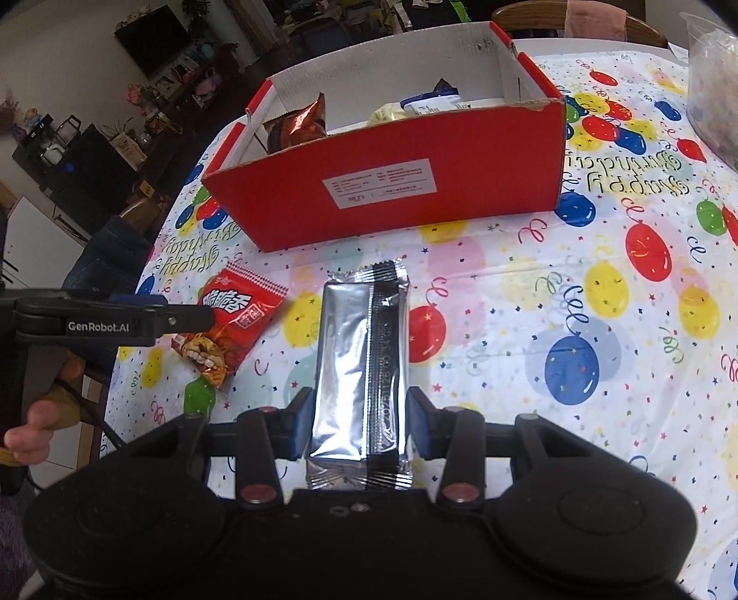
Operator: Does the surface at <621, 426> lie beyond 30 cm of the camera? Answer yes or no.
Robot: No
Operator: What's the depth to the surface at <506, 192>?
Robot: The surface at <506, 192> sits about 23.7 cm away.
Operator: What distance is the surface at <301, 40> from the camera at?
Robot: Somewhere near 278.8 cm.
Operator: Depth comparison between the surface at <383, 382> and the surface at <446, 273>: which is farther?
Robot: That's the surface at <446, 273>.
